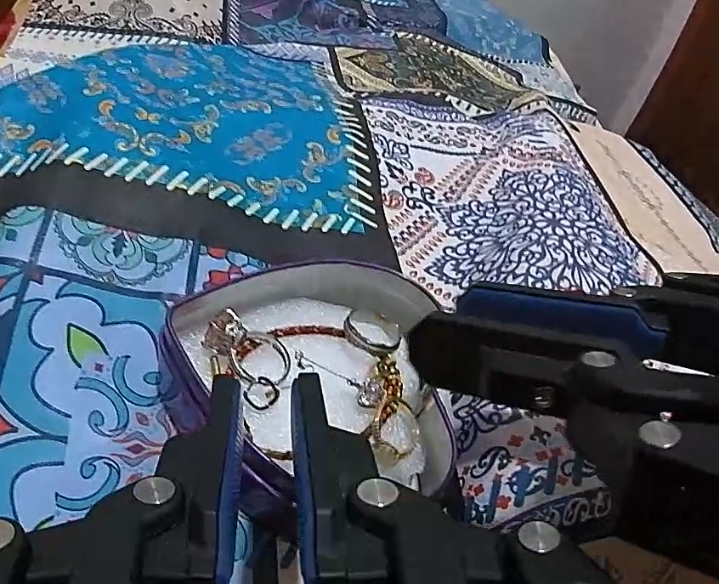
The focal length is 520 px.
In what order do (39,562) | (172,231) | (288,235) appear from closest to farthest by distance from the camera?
(39,562) < (172,231) < (288,235)

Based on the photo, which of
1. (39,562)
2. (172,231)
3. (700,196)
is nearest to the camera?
(39,562)

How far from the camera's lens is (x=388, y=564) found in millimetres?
69

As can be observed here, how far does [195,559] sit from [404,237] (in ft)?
0.739

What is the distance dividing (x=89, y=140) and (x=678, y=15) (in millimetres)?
2400

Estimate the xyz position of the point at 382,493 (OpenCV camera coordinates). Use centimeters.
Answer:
(0.5, 3.2, 8.0)

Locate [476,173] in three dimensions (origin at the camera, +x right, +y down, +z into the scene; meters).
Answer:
(0.075, -0.073, 0.320)

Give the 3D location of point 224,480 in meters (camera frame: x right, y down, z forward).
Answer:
(-0.022, 0.032, 0.083)

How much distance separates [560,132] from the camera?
35.5 centimetres

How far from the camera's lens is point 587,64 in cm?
186.6

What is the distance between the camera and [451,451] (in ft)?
0.500

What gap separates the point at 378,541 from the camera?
2.93 inches

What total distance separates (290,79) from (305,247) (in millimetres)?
205

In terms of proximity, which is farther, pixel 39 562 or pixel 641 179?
pixel 641 179

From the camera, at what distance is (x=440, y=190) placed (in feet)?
1.037

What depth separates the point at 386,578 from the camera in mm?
69

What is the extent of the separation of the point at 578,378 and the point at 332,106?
0.293 metres

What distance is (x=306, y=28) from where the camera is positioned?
601 mm

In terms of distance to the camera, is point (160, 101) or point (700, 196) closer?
point (160, 101)

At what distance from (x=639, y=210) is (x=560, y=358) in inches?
12.67

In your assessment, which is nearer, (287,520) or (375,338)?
(287,520)

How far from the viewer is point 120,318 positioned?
7.26 inches

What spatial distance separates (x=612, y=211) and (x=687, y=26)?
212.6 centimetres
